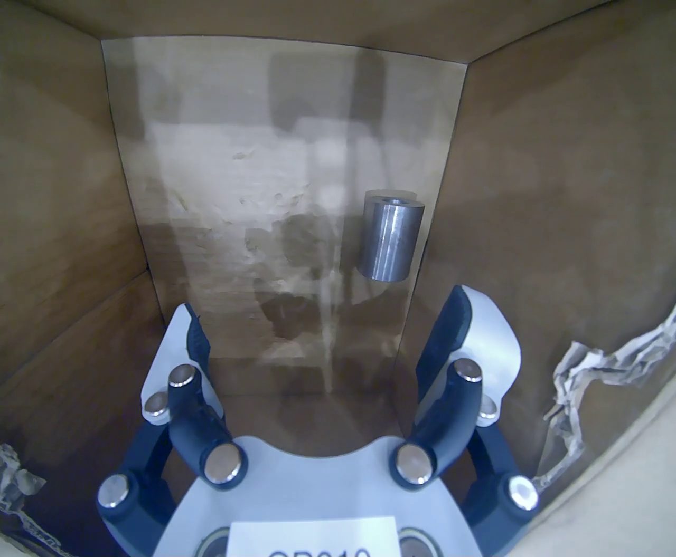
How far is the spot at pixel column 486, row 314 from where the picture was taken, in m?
0.086 metres

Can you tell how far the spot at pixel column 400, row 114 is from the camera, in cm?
16.3 centimetres

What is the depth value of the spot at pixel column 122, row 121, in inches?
6.0 inches

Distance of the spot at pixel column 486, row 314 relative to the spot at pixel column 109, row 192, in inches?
8.5 inches

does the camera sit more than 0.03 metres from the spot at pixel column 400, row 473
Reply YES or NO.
YES

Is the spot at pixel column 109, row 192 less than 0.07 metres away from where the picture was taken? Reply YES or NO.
NO

